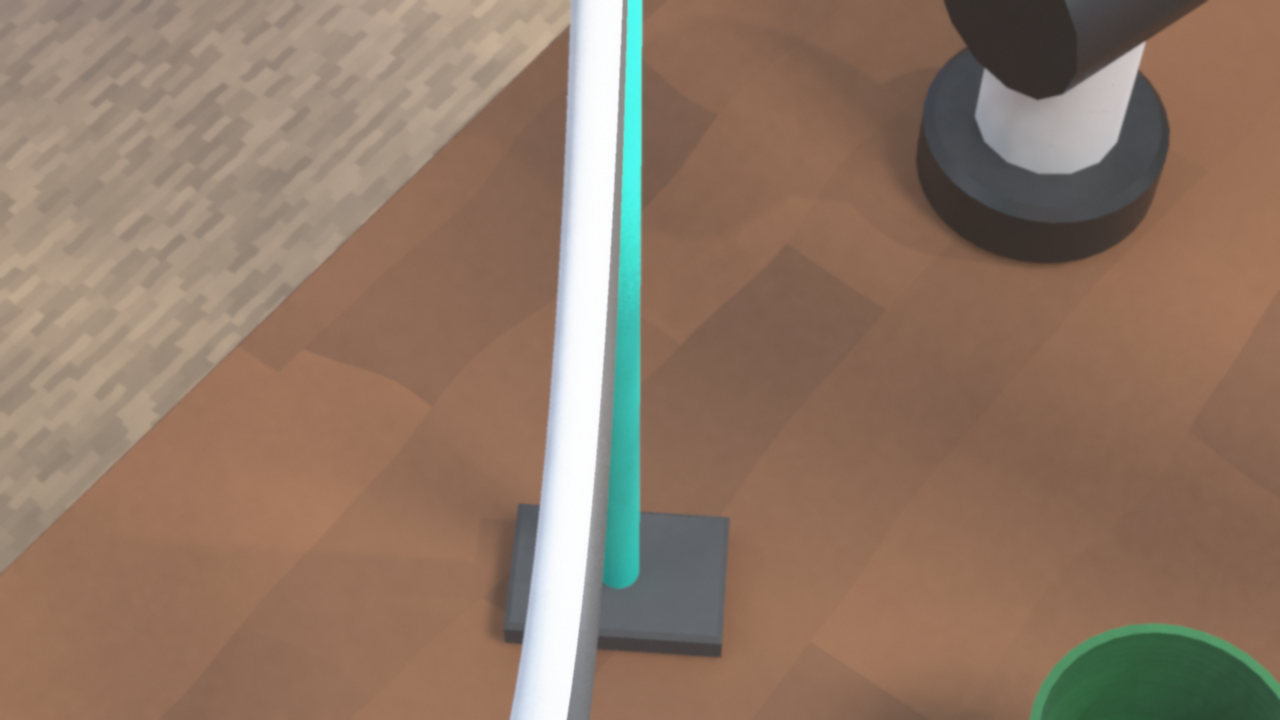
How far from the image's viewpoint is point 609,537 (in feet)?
2.53

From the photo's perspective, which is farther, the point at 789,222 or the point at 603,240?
the point at 789,222

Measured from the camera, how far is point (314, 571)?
0.82m

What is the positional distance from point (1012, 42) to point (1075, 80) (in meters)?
0.03

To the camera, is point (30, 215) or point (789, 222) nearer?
point (789, 222)

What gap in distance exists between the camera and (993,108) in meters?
0.86

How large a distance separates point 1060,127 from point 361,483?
291 millimetres

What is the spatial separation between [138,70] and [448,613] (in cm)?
112.2

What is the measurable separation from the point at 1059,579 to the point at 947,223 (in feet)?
0.51

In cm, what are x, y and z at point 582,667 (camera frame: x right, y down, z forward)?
(-1.4, 7.4, 54.8)

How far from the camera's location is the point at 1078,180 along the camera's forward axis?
873 mm

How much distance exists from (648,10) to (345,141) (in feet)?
2.83

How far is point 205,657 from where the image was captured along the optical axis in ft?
2.63

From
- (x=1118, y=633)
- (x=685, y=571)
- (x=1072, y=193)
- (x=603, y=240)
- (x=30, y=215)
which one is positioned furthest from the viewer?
(x=30, y=215)

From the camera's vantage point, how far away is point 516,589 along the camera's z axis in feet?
2.63

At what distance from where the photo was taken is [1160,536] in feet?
2.72

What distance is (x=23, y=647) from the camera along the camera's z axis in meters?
0.81

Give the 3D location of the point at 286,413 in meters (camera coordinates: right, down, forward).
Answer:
(-0.133, 0.020, 0.857)

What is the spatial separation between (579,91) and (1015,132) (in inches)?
15.47

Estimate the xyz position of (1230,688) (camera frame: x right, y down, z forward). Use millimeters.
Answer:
(178, 99, 690)

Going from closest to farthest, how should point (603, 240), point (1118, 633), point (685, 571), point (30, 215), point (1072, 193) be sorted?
1. point (603, 240)
2. point (1118, 633)
3. point (685, 571)
4. point (1072, 193)
5. point (30, 215)

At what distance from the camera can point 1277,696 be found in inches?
26.45
